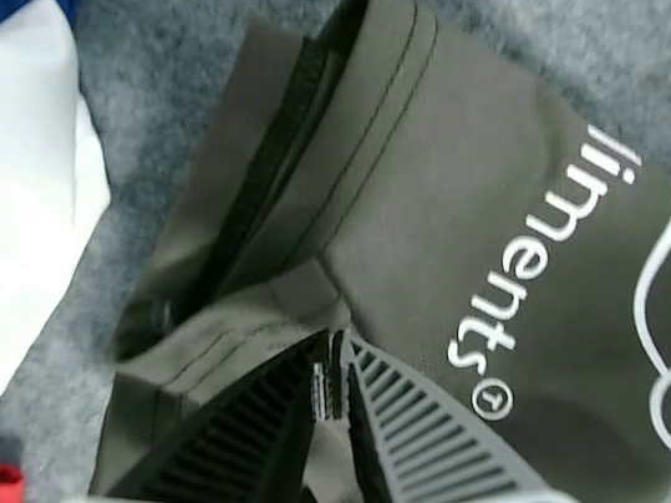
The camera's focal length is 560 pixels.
Q: does the olive cloth at (458, 214) sit further than 2.6 inches away from the lens
Return JSON.
A: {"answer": true}
Q: Report the depth value at the point at (232, 85). Give it in inches. Return JSON.
A: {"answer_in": 6.2}
Q: The point at (301, 127) to the white garment at (10, 188), how far in inches? Return JSON.
A: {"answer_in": 2.9}
Q: What's the camera depth reading for the white garment at (10, 188) in inches? Return JSON.
A: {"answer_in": 5.6}
